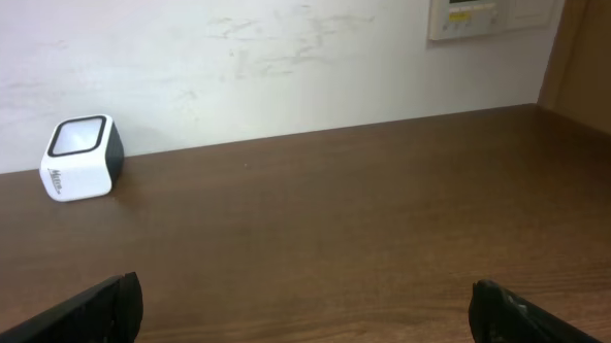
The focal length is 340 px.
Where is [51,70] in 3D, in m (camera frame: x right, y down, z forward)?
(-0.405, -0.161, 0.520)

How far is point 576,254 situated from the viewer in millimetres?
327

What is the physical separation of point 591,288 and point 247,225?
0.34m

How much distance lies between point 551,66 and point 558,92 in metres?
0.05

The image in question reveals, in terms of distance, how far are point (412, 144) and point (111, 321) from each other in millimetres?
539

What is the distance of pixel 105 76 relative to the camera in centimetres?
53.7

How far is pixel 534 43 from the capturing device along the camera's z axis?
62.6 cm

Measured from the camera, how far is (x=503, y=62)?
633mm

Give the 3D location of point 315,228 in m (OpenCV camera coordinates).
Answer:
(0.011, 0.066, 0.391)

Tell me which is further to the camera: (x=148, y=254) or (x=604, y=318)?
(x=148, y=254)

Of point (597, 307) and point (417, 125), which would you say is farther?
point (417, 125)

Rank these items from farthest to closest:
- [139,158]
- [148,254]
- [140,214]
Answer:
[139,158]
[140,214]
[148,254]

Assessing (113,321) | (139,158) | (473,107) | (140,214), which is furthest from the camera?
(473,107)

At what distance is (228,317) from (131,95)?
43.5 cm

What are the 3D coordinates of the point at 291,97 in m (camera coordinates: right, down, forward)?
(-0.025, -0.133, 0.603)

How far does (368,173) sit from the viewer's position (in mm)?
492

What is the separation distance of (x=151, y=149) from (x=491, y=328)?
62.6 cm

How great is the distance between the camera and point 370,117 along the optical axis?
25.41 inches

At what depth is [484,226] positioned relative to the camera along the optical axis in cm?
37.2

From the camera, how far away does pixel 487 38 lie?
60.7 cm

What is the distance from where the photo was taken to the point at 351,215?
15.96 inches

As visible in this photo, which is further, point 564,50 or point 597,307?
point 564,50

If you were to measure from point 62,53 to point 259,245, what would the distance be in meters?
0.45
